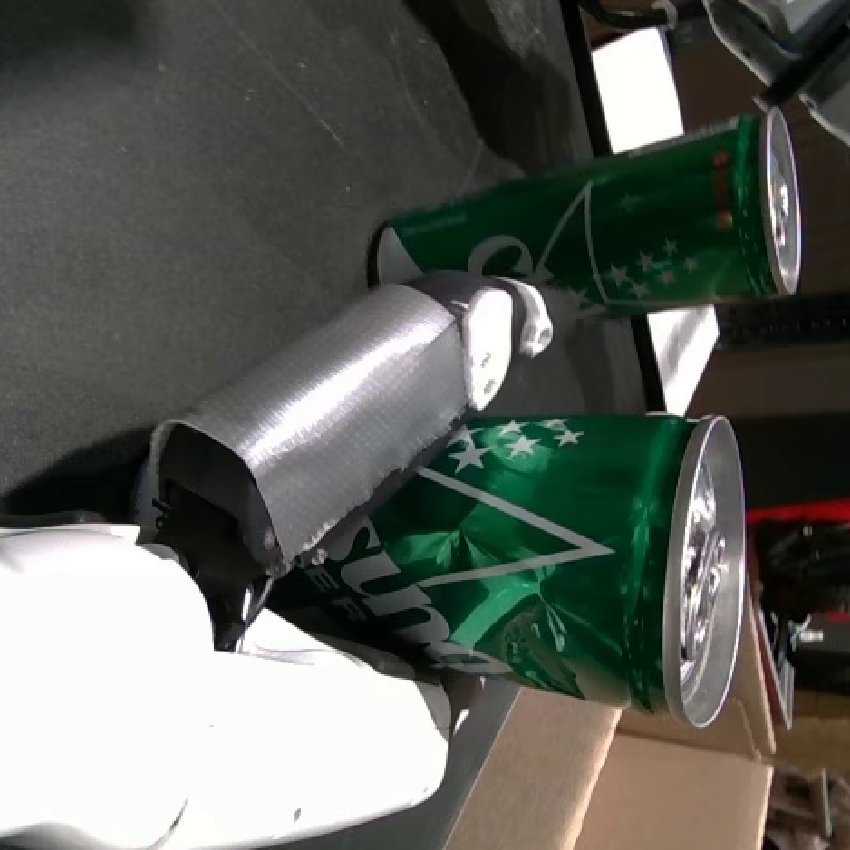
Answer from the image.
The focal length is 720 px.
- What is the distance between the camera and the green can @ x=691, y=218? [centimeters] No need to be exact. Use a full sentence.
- The green can @ x=691, y=218 lies at roughly 19 centimeters from the camera.
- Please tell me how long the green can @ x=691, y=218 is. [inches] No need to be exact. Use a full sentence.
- From one end to the other, the green can @ x=691, y=218 is roughly 5 inches.
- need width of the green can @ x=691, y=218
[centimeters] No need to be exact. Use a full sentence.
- The green can @ x=691, y=218 is approximately 4 centimeters in width.
